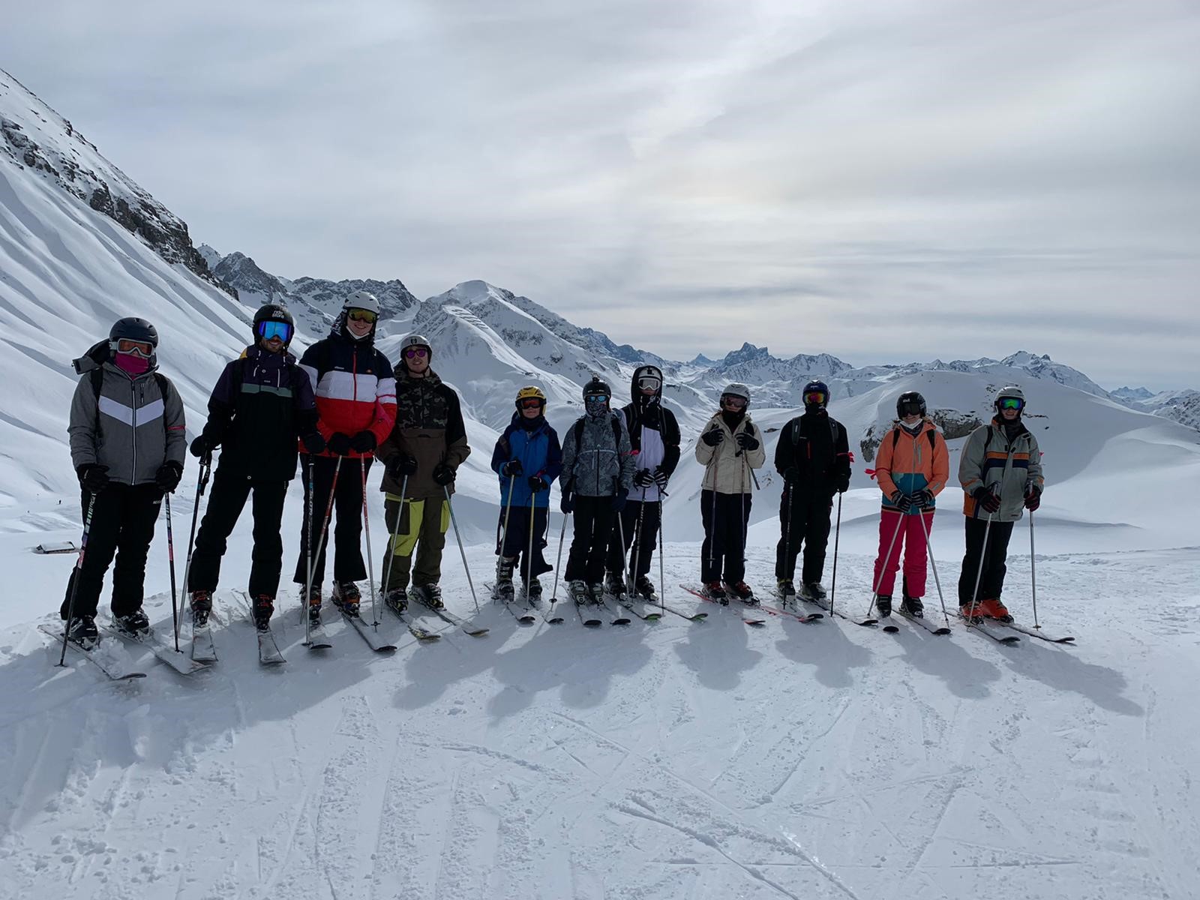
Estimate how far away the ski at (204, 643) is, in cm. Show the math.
Endpoints: (202, 624), (204, 664)
Actual span ≈ 30.4 cm
Span in pixels = √((204 − 202)² + (664 − 624)²) = 40 px
Focal length ≈ 700 px
Depth = focal length × actual span ÷ span in pixels = 700 × 30.4 ÷ 40 = 532.0 cm
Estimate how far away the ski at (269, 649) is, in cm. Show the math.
Endpoints: (269, 628), (269, 666)
Actual span ≈ 27.8 cm
Span in pixels = 666 − 628 = 38 px
Depth = focal length × actual span ÷ span in pixels = 700 × 27.8 ÷ 38 = 512.1 cm
